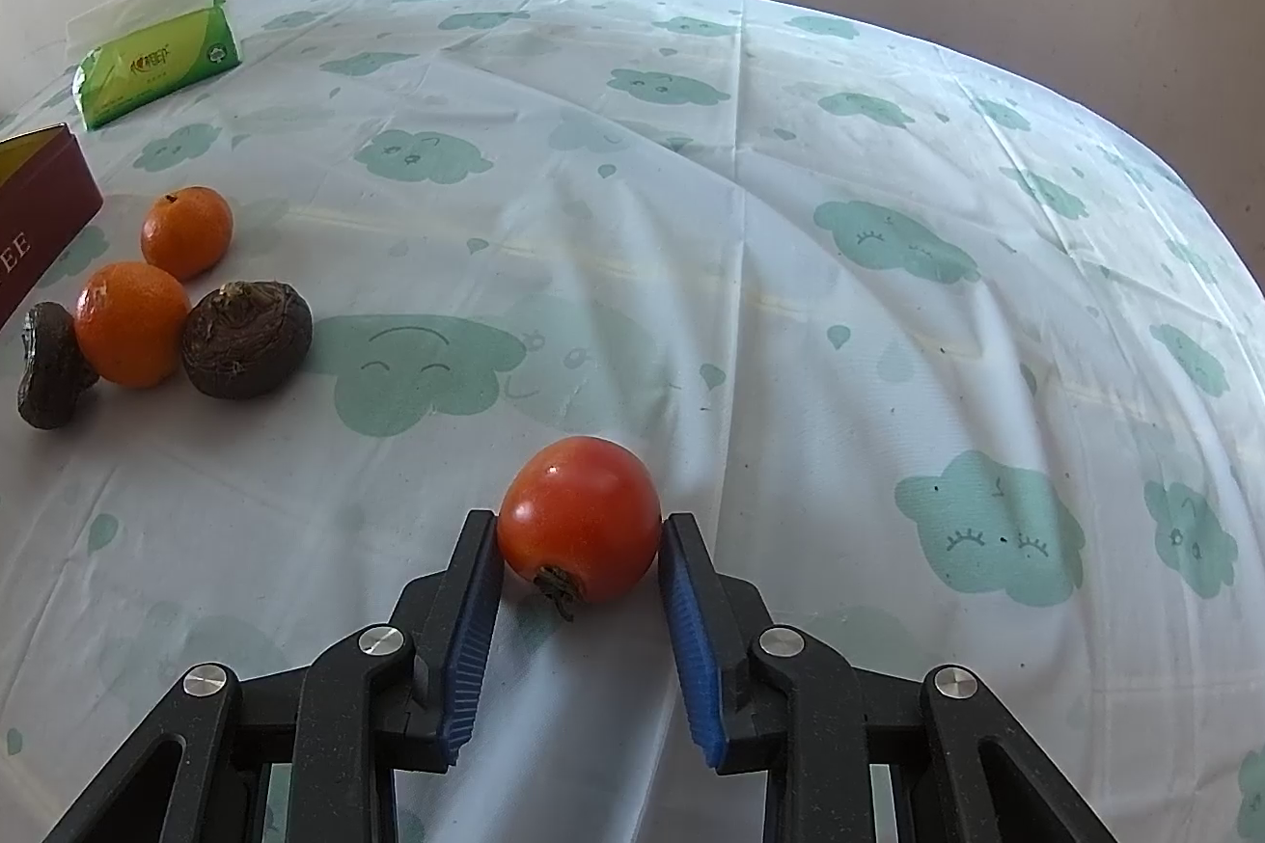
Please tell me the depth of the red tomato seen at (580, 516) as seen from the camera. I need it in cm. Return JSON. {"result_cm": 10.4}
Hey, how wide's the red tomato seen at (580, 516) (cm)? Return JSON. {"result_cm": 3.1}
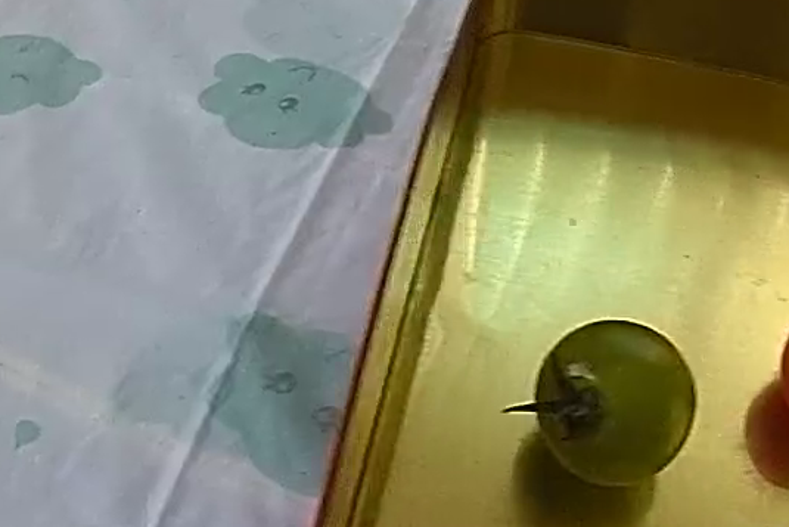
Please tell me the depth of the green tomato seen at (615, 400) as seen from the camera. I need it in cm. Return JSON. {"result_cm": 18.8}
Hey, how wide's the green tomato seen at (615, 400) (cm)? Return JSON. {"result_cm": 3.7}
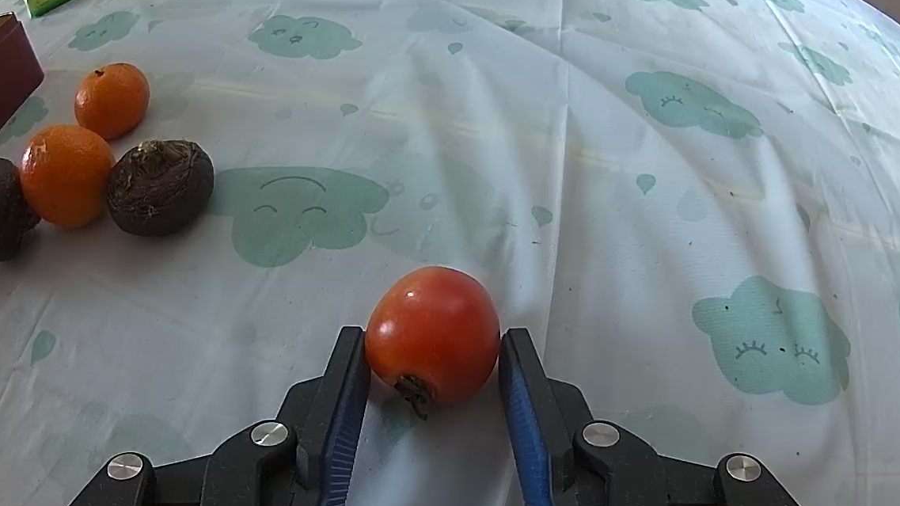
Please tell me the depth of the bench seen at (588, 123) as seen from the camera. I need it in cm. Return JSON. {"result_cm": 18.9}
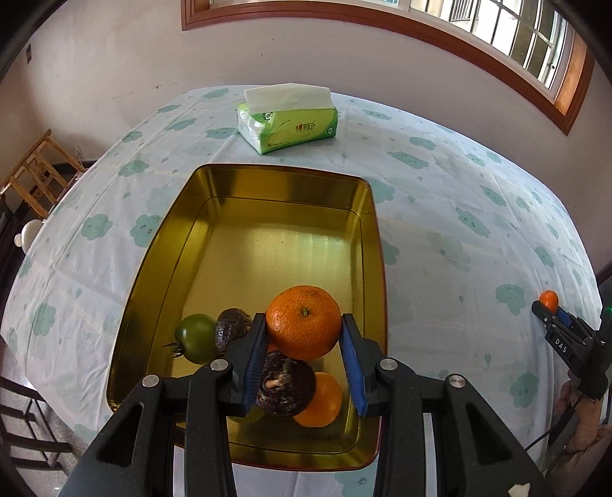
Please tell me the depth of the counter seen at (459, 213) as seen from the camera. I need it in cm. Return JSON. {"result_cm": 27.8}
